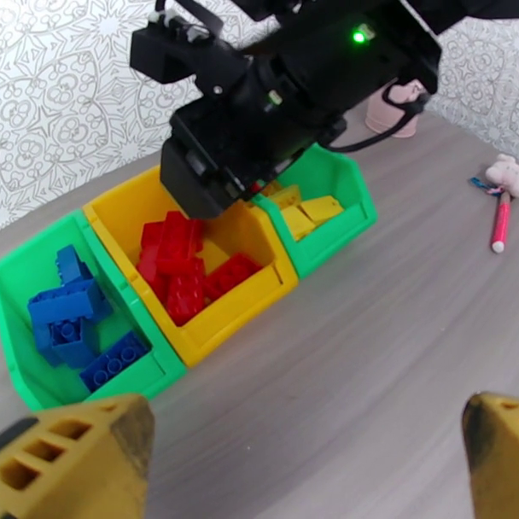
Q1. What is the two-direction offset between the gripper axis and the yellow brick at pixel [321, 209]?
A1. Shift 0.9 inches to the right and 1.9 inches down.

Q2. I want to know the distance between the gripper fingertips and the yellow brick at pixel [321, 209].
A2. The gap is 11.5 inches.

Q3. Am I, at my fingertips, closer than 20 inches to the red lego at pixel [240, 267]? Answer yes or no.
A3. yes

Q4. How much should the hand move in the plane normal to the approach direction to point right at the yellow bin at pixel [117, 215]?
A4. The alignment correction needed for the yellow bin at pixel [117, 215] in the tool frame is 7.2 inches to the left and 1.3 inches down.

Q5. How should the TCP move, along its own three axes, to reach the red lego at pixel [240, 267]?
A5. The hand-frame displacement from the fingertips to the red lego at pixel [240, 267] is 2.1 inches to the left, 3.1 inches down and 8.6 inches forward.

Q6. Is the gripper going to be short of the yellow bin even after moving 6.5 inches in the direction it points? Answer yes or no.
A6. yes

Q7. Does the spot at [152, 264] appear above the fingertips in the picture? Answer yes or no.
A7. Yes.

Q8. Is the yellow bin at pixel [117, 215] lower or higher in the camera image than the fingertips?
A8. The yellow bin at pixel [117, 215] is higher in the camera image.

